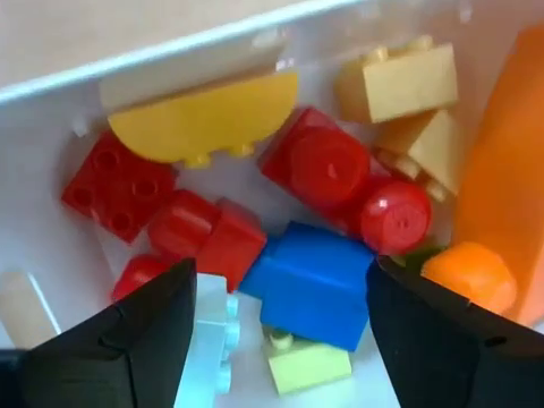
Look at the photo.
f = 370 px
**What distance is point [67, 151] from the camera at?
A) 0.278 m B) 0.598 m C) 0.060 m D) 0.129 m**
D

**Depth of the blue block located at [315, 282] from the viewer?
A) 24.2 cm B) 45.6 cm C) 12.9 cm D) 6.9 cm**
C

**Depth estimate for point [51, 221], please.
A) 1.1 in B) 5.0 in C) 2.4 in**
B

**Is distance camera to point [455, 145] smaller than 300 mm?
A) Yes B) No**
A

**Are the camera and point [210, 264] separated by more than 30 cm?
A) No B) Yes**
A

